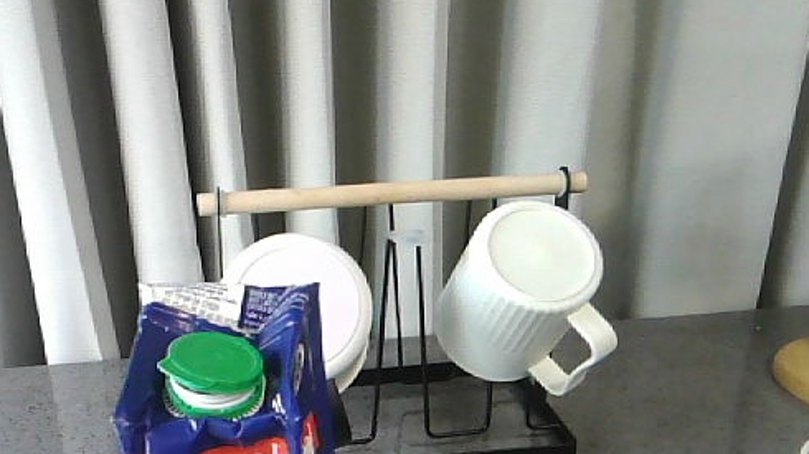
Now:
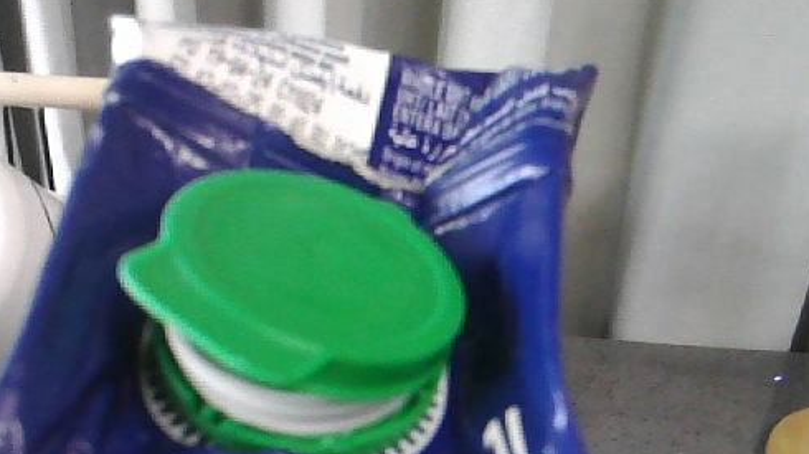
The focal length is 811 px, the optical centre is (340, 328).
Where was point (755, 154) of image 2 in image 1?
[722, 176]
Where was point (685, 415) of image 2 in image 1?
[711, 360]
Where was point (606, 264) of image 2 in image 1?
[622, 265]
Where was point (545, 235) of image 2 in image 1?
moved
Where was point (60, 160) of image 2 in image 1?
[235, 243]
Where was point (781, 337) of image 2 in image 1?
[751, 299]
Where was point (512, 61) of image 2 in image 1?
[562, 133]
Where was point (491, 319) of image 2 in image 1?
moved
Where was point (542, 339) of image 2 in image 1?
moved
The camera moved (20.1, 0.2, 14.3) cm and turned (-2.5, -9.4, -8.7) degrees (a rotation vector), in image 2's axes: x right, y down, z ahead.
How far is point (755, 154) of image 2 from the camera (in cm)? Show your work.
Match in image 1: (722, 176)
Lens distortion: small
Without the rotation = (722, 176) rotated by (2.5, 9.4, 8.7) degrees = (928, 199)
Shift in x = 928 - 755 = 173 px
Pixels from centre = 928 - 340 = 588 px
Depth = (focal length · move right - pixels from centre · move ahead) / shift = (811 · 20.1 - 588 · 14.3) / 173 = (16301.1 - 8408.4) / 173 = 7892.7 / 173 = 45.6 cm
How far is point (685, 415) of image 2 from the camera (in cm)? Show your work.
Match in image 1: (711, 360)
Lens distortion: small
Without the rotation = (711, 360) rotated by (2.5, 9.4, 8.7) degrees = (877, 398)
Shift in x = 877 - 685 = 192 px
Pixels from centre = 877 - 340 = 537 px
Depth = (focal length · move right - pixels from centre · move ahead) / shift = (811 · 20.1 - 537 · 14.3) / 192 = (16301.1 - 7679.1) / 192 = 8622 / 192 = 44.9 cm
